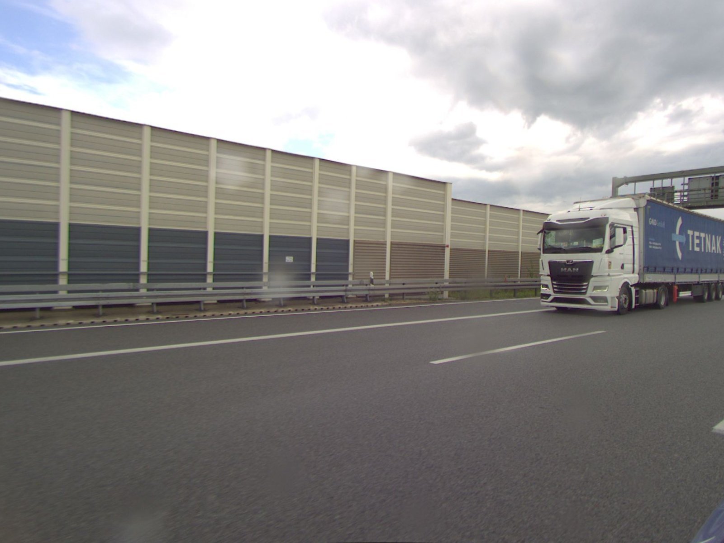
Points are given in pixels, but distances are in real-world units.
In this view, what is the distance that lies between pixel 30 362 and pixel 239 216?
953cm

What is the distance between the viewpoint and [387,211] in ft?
65.3

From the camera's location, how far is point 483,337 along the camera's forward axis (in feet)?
30.4

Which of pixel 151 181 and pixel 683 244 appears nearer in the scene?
pixel 151 181

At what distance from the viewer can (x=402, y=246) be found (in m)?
20.3

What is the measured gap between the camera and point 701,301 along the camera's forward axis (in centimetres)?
1933

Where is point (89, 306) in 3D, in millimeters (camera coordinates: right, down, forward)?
(-7911, 974, 13509)

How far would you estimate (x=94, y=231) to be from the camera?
44.0ft

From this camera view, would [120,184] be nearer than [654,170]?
Yes

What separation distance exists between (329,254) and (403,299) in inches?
140

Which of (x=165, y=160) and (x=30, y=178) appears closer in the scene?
(x=30, y=178)

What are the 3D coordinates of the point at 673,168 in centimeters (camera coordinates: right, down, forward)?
(2414, -766, 3348)

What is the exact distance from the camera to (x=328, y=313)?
44.8 feet

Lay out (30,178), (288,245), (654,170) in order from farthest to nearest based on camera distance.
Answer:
1. (654,170)
2. (288,245)
3. (30,178)

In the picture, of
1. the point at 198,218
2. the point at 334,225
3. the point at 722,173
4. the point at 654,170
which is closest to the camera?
the point at 198,218

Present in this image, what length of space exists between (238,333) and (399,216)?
12.1 meters

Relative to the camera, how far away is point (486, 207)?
30.0m

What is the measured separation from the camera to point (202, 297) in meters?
13.8

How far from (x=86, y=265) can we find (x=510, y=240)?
26.3 metres

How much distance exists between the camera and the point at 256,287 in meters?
14.8

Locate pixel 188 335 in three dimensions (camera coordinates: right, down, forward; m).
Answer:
(-3.49, 1.25, 9.31)

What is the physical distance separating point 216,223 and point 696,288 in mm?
20148

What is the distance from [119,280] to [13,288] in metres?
2.77
